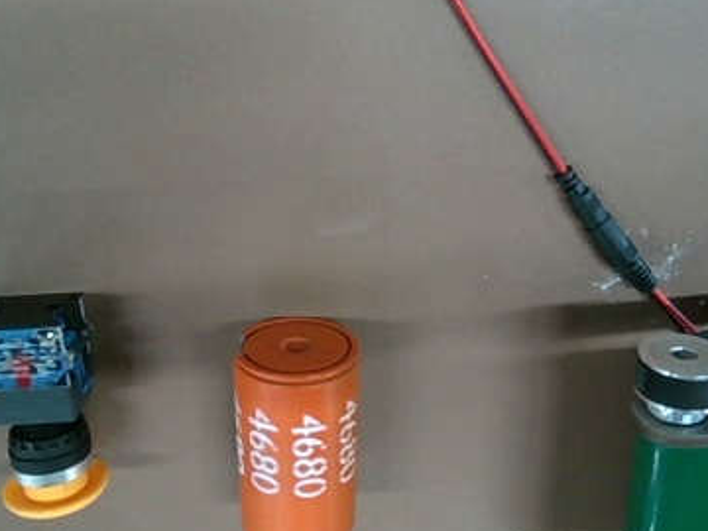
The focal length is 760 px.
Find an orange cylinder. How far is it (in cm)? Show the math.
Pixel: (294, 362)
Edge pixels: (236, 438), (356, 438)
Size in the image = 356 - 236 = 120 px
Actual size ≈ 4.3 cm
Distance from the camera = focal length · actual size / size in the image = 760 · 4.3 / 120 = 27.2 cm
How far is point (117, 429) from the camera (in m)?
0.307
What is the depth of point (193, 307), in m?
0.288
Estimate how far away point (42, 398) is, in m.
0.266
